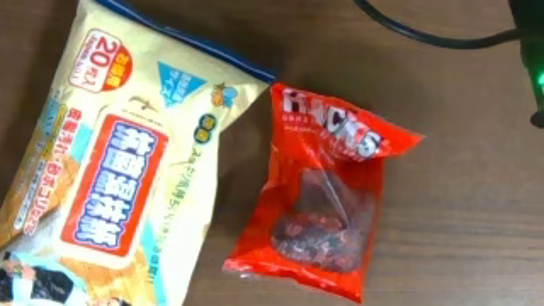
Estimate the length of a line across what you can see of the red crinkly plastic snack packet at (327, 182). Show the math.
True span ≈ 12.4 cm
Endpoints: (300, 283), (348, 104)
Apparent span = √((348 − 300)² + (283 − 104)²) = 185 px
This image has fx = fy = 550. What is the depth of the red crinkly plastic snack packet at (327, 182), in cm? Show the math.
Distance from the camera = focal length × true span ÷ apparent span = 550 × 12.4 ÷ 185 = 36.9 cm
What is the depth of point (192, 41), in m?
0.368
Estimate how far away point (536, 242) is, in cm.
45.8
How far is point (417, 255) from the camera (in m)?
0.431
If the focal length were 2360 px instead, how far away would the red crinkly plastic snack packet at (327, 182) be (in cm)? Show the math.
Distance from the camera = focal length × true span ÷ apparent span = 2360 × 12.4 ÷ 185 = 158.2 cm
